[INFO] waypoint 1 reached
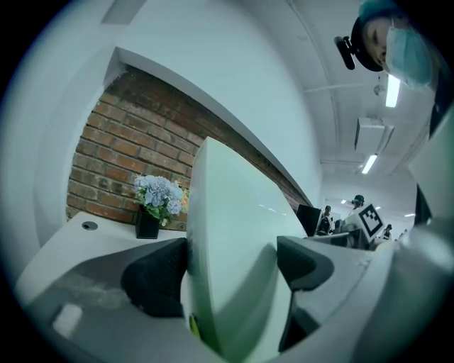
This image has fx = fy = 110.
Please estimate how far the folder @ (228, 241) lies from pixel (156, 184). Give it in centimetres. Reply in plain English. I get 30 cm.
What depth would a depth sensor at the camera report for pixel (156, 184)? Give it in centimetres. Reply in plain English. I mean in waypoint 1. 28 cm.
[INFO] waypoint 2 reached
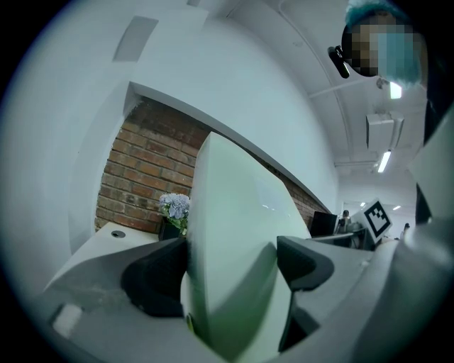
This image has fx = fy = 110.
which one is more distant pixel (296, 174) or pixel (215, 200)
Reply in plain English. Pixel (296, 174) is the more distant one.
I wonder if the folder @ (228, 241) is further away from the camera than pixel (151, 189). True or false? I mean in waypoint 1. False.
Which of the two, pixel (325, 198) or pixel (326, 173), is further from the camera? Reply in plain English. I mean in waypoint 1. Pixel (325, 198) is the more distant one.
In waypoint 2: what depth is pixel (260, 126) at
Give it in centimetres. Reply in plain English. That's 64 cm.
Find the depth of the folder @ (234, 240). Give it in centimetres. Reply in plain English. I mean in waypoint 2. 8 cm from the camera.
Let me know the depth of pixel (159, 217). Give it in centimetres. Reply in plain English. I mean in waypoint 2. I'd say 49 cm.
